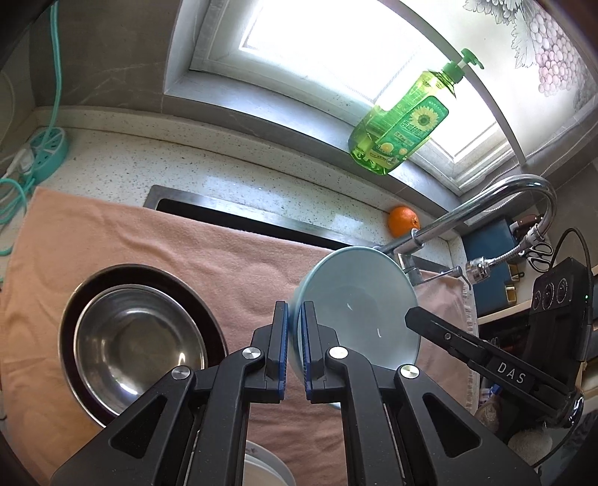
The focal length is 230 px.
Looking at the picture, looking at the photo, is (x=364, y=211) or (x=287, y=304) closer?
(x=287, y=304)

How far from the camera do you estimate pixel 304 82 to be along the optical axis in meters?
0.347

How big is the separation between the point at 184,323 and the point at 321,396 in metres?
0.130

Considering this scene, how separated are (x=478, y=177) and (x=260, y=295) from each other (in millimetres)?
686

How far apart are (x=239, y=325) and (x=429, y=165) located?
0.582 meters

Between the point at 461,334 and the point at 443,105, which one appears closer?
the point at 461,334

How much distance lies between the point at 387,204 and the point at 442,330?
0.380m

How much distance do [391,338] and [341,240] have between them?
0.249 m

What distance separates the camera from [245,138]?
1.095 feet

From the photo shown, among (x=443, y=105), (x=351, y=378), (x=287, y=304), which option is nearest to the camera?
(x=351, y=378)

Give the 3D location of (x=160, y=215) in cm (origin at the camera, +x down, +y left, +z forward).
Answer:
(-3.9, 16.0, 24.0)

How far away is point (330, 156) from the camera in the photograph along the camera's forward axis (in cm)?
37.8

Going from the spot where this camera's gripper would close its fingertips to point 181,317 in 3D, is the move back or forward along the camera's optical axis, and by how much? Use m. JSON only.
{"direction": "forward", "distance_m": 0.025}

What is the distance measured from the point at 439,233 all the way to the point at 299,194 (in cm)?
24.5

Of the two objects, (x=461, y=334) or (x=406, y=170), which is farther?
(x=406, y=170)

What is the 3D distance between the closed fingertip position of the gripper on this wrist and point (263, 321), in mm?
130

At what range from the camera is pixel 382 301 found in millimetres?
167

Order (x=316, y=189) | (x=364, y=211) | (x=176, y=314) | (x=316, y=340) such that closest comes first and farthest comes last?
(x=316, y=340), (x=176, y=314), (x=316, y=189), (x=364, y=211)

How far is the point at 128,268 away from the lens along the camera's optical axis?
0.145 m

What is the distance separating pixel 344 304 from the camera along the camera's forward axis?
0.159 meters

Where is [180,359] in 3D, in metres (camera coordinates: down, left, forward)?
(0.093, 0.095, 0.159)

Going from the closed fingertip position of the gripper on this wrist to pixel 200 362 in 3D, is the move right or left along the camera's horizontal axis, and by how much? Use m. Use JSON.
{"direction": "left", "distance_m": 0.072}

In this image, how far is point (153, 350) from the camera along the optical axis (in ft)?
0.511

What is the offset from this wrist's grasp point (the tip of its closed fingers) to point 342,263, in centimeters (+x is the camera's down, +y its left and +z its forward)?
(-2.5, -3.2, 2.2)

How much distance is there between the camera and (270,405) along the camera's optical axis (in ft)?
0.687

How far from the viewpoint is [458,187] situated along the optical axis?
55.9cm

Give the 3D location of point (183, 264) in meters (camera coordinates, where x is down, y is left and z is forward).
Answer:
(0.018, 0.123, 0.234)
